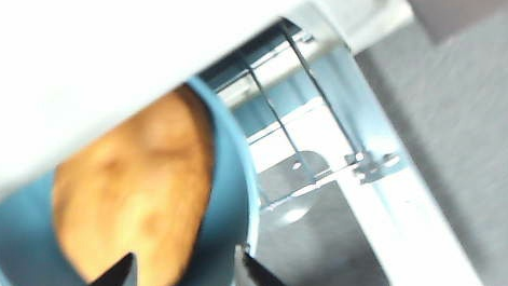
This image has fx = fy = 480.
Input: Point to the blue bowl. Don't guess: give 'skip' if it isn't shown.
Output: (231, 194)
